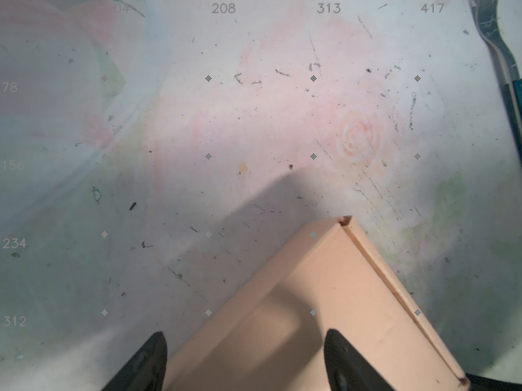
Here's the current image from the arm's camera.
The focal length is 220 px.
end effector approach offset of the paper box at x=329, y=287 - 15 mm
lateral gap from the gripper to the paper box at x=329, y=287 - Right 40 mm
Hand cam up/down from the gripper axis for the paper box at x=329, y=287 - Up
